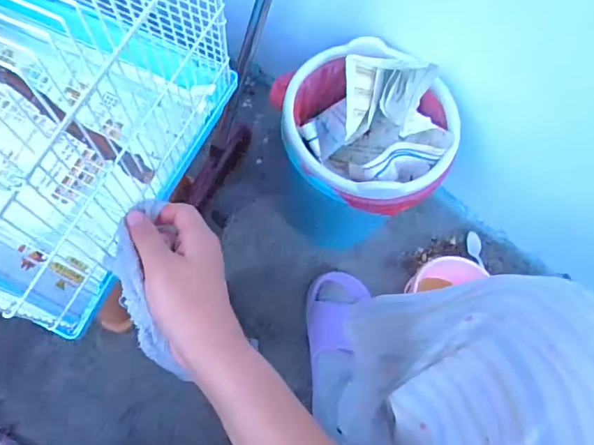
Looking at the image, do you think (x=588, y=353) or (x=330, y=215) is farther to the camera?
(x=330, y=215)

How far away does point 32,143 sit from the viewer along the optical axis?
0.49m

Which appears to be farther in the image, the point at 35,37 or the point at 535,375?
the point at 35,37

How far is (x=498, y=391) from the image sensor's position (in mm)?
290

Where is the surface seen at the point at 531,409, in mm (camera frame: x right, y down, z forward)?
(135, 108, 275)

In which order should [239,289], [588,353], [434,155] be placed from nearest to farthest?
[588,353]
[434,155]
[239,289]

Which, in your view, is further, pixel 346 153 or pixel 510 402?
pixel 346 153

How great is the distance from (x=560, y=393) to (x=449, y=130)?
1.364ft

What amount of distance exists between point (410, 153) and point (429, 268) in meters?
0.20

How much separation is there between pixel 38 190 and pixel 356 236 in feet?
1.67

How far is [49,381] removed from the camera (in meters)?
0.69

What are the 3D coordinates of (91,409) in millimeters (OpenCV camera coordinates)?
(-314, 284, 684)

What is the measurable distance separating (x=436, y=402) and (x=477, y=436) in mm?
33

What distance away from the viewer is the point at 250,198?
845 millimetres

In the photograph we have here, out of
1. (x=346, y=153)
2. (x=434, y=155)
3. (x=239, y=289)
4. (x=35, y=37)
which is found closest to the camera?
(x=35, y=37)

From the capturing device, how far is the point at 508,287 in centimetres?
31.9

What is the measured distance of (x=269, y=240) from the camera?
2.622 feet

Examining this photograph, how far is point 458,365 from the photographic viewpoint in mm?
314

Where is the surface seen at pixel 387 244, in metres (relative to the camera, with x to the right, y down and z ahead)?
(0.158, 0.038, 0.818)

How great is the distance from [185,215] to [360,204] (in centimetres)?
28.1

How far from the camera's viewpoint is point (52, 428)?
0.66 meters

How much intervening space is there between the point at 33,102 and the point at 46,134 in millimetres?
37

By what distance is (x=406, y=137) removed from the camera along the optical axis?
2.218ft
